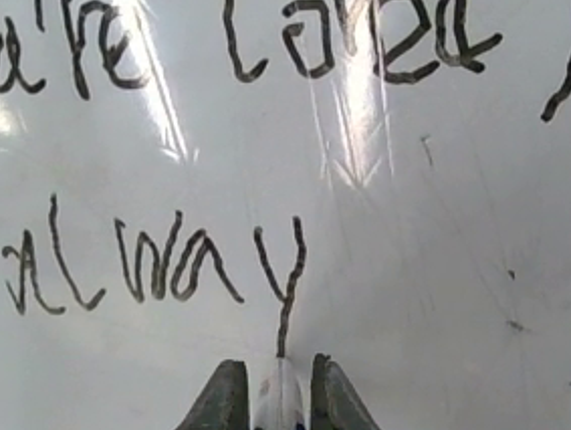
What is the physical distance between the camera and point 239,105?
198 mm

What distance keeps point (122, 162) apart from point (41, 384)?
0.090 metres

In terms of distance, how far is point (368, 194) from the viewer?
0.192 m

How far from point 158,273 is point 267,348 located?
0.124ft

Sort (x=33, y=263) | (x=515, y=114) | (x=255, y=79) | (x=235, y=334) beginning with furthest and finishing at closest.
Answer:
1. (x=33, y=263)
2. (x=235, y=334)
3. (x=255, y=79)
4. (x=515, y=114)

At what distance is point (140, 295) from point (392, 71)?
0.101 m

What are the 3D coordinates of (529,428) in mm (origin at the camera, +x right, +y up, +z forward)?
(62, -54, 195)

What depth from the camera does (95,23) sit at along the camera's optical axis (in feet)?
0.676

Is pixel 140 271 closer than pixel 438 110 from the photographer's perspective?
No

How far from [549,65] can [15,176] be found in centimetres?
15.2

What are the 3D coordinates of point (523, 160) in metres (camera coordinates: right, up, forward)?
(0.053, 0.012, 0.174)

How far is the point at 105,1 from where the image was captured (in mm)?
203

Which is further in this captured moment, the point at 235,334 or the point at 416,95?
the point at 235,334

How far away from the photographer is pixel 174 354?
23.2 cm

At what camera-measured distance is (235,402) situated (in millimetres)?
122

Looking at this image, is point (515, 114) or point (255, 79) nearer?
point (515, 114)

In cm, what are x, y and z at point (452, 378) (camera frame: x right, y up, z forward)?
(4.3, -4.2, 19.9)

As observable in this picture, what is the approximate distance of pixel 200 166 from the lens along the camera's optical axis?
208 millimetres

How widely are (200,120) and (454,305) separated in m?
0.079

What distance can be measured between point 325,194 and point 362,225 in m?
0.012

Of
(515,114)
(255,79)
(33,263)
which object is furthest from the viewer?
(33,263)

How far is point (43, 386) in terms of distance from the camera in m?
0.261

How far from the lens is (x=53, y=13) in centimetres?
21.0
